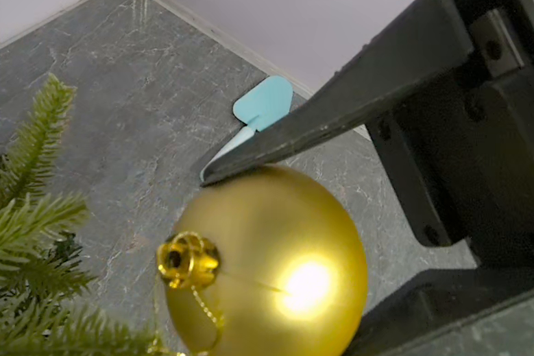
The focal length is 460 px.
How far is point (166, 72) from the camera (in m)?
0.63
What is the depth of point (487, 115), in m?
0.13
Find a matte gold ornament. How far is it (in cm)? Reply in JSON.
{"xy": [268, 280], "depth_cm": 10.8}
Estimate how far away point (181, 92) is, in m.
0.61
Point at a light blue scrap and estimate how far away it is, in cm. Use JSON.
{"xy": [260, 102], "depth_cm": 61.0}
